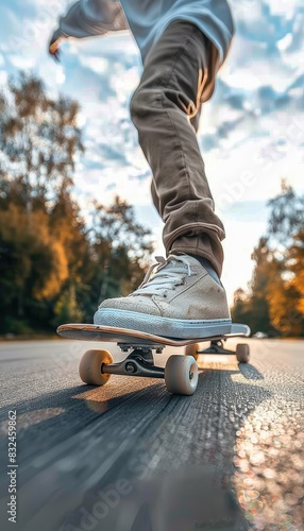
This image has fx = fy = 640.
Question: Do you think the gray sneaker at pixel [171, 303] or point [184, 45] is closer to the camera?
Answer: The gray sneaker at pixel [171, 303] is closest.

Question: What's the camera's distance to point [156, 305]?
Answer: The depth is 1154 mm.

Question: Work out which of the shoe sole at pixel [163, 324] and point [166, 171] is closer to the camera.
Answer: The shoe sole at pixel [163, 324] is closest.

